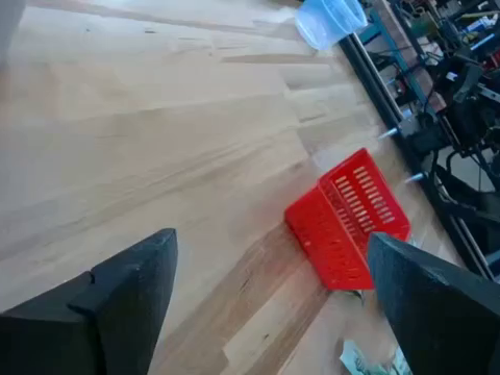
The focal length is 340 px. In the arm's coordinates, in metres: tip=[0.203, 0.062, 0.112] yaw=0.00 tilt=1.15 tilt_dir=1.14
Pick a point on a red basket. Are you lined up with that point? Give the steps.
Red basket: pixel (347, 208)
Spot straight below the gripper: (111, 323)
Error right in the image ≈ 0.253 m
Error up in the image ≈ 0.177 m
Image right, in the arm's axes = (cos(yaw), sin(yaw)) = (cos(0.00), sin(0.00)) = (1.000, 0.000)
Image up, in the arm's axes = (-sin(yaw), cos(yaw)) = (0.000, 1.000)
Move = error right * image right + error up * image up = 0.253 * (1.000, 0.000) + 0.177 * (0.000, 1.000) = (0.253, 0.177) m
Goal = tip + move = (0.203, 0.062) + (0.253, 0.177) = (0.456, 0.239) m
Length of the move = sqrt(0.253^2 + 0.177^2) = 0.309 m
Lined up (within 0.02 m)? 0.309 >= 0.02, so no
